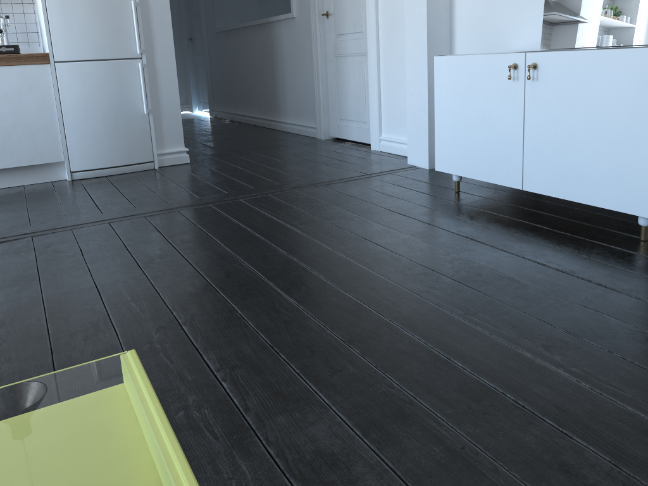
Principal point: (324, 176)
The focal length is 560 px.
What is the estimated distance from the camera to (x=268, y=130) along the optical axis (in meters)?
6.17

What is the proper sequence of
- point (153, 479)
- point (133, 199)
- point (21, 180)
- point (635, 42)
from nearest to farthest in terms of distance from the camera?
point (635, 42) < point (133, 199) < point (21, 180) < point (153, 479)

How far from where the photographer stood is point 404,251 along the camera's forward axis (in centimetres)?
217

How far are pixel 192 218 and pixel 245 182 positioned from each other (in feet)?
2.62

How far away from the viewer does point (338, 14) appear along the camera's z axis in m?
4.81

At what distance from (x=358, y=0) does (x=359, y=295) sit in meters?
3.28

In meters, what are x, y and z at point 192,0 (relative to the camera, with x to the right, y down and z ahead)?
(-1.95, -2.62, 8.28)

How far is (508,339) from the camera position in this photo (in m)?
1.48

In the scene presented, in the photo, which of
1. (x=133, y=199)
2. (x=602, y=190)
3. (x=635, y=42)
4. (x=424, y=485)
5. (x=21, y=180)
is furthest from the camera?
(x=21, y=180)

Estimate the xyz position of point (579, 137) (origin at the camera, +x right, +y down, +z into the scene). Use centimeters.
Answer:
(103, -16, 224)

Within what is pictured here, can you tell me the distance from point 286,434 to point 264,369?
256 mm

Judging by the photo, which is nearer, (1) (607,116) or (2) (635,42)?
(1) (607,116)

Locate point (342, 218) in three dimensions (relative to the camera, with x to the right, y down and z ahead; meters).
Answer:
(0.09, 0.20, 2.66)

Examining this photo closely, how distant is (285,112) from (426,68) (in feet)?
8.56

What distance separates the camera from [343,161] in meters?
4.10

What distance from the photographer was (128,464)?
28.1 ft

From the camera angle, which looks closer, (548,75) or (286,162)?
(548,75)

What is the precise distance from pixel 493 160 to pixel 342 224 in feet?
2.60

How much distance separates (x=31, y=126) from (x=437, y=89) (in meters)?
2.69

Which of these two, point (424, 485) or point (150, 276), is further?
point (150, 276)

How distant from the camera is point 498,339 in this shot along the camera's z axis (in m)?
1.49

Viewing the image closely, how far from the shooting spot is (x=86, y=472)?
8317 millimetres

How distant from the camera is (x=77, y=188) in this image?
3.63m
